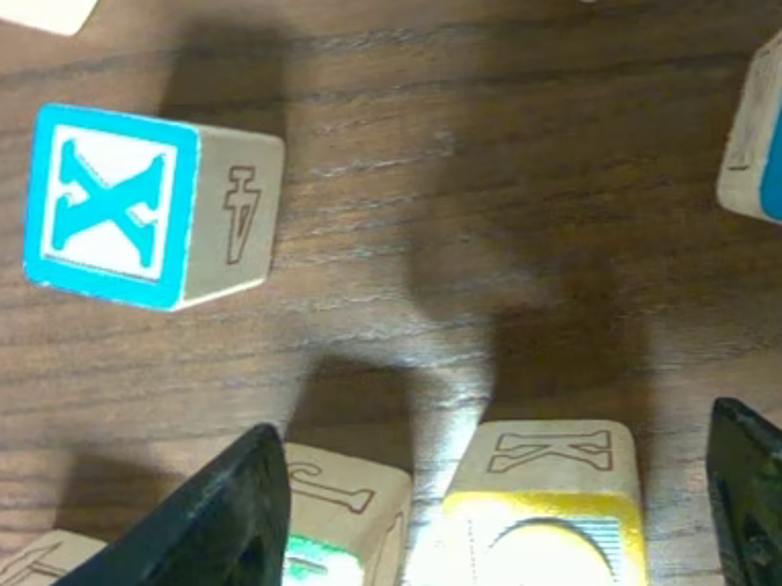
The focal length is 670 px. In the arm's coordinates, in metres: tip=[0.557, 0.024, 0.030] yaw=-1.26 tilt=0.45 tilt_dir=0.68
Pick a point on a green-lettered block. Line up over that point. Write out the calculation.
Green-lettered block: pixel (330, 529)
Going straight down, the gripper lands at: (500, 421)
Gap right in the picture ≈ -0.026 m
Gap up in the picture ≈ -0.015 m
Picture right, in the arm's axes = (cos(yaw), sin(yaw)) = (cos(-1.26), sin(-1.26)) = (0.306, -0.952)
Picture up, in the arm's axes = (-sin(yaw), cos(yaw)) = (0.952, 0.306)
Move = gap right · picture right + gap up · picture up = -0.026 · (0.306, -0.952) + (-0.015) · (0.952, 0.306) = (-0.022, 0.020) m
Target = tip + move = (0.557, 0.024) + (-0.022, 0.020) = (0.535, 0.044) m
Distance to move = √((-0.022)² + 0.020²) = 0.030 m
Lined up before moving (within 0.02 m)? 0.030 ≥ 0.02, so no
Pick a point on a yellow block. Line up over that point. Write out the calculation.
Yellow block: pixel (533, 519)
Going straight down, the gripper lands at: (500, 421)
Gap right in the picture ≈ 0.009 m
Gap up in the picture ≈ -0.009 m
Picture right, in the arm's axes = (cos(yaw), sin(yaw)) = (cos(-1.26), sin(-1.26)) = (0.306, -0.952)
Picture up, in the arm's axes = (-sin(yaw), cos(yaw)) = (0.952, 0.306)
Move = gap right · picture right + gap up · picture up = 0.009 · (0.306, -0.952) + (-0.009) · (0.952, 0.306) = (-0.006, -0.011) m
Target = tip + move = (0.557, 0.024) + (-0.006, -0.011) = (0.551, 0.013) m
Distance to move = √((-0.006)² + (-0.011)²) = 0.013 m
Lined up before moving (within 0.02 m)? 0.013 < 0.02, so yes
